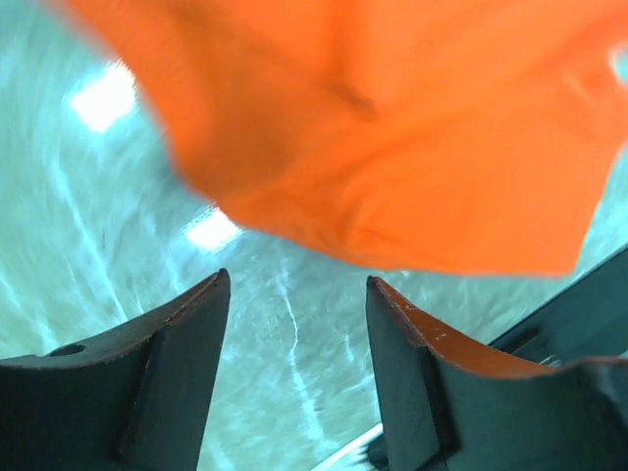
- camera-to-cloth at (392, 129) distance (millimeters): 240
- the spot at pixel (141, 18) camera distance (millimeters): 187
- the spot at pixel (442, 126) compared to the spot at pixel (113, 396), nearer: spot at pixel (113, 396)
- the spot at pixel (578, 177) depth estimate (millimeters): 295
- Euclidean distance the spot at pixel (113, 396) to the cloth at (392, 129) (millimeters): 216
- the spot at pixel (171, 398) depth from viewpoint (millimeters): 91
- the spot at pixel (529, 52) range from camera (millimeters): 246
- point-to-point distance the spot at pixel (578, 177)–the spot at pixel (70, 182) (millimeters): 349
